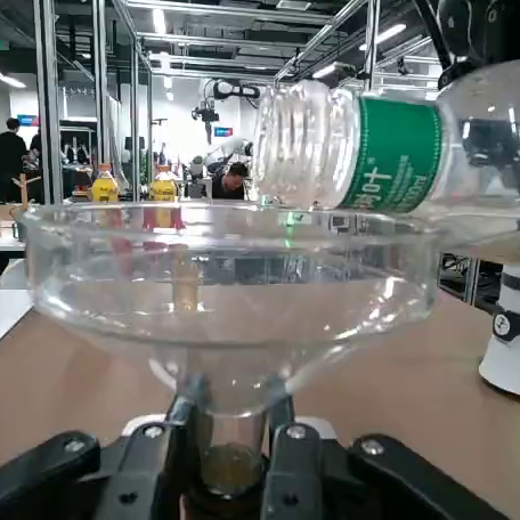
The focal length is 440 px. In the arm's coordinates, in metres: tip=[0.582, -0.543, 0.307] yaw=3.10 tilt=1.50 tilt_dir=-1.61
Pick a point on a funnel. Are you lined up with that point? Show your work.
Funnel: at (123, 293)
Going straight down, the gripper lands: below the picture
Gap right in the picture ≈ -0.023 m
Gap up in the picture ≈ -0.047 m, ignoring height (the point only appears above the landing spot because of the viewpoint)
Picture right, in the arm's axes = (cos(yaw), sin(yaw)) = (cos(3.10), sin(3.10)) = (-0.999, 0.042)
Picture up, in the arm's axes = (-sin(yaw), cos(yaw)) = (-0.042, -0.999)
Move = gap right * picture right + gap up * picture up = -0.023 * (-0.999, 0.042) + (-0.047) * (-0.042, -0.999) = (0.025, 0.046) m
Goal = tip + move = (0.582, -0.543) + (0.025, 0.046) = (0.607, -0.497) m
Length of the move = sqrt(0.025^2 + 0.046^2) = 0.052 m
Lined up (within 0.02 m)? 0.052 >= 0.02, so no
